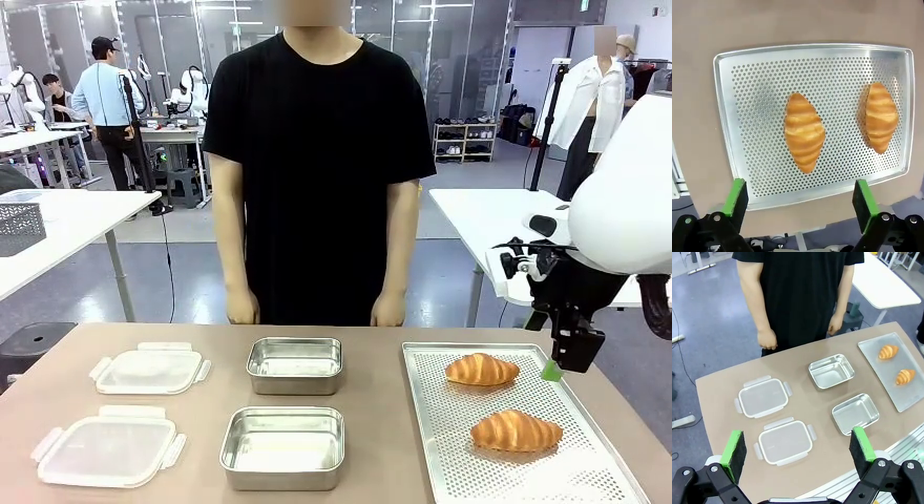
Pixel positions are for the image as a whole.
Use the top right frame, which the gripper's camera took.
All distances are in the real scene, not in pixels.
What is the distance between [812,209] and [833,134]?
0.179 m

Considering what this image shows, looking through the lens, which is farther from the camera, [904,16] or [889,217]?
[904,16]

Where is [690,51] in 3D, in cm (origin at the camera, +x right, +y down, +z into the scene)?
(-19.1, -13.3, 28.3)

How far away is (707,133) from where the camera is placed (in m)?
0.323

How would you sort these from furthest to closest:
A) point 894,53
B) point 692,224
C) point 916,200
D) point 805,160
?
1. point 916,200
2. point 894,53
3. point 805,160
4. point 692,224

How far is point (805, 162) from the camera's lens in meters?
0.329

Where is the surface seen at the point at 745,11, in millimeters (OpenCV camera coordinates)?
(-93, -203, 285)

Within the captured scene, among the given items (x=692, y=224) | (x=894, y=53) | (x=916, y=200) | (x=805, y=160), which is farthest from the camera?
(x=916, y=200)

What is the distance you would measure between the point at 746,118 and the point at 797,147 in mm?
104

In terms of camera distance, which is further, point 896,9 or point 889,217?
point 896,9

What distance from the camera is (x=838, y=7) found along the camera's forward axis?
1.020ft

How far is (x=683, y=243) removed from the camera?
65 millimetres

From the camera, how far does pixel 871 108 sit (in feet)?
1.106

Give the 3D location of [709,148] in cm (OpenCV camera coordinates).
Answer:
(-16.7, 4.1, 33.0)

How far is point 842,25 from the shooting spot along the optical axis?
1.052ft

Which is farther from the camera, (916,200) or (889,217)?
(916,200)

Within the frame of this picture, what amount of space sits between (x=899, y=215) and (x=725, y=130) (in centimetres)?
214.0

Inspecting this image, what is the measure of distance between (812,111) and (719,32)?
21.4 centimetres

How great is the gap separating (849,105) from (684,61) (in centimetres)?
32.0

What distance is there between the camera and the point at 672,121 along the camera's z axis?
304 millimetres

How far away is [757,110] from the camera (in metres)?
0.330

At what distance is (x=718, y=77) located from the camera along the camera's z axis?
30.1 cm

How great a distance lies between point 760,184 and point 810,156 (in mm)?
121
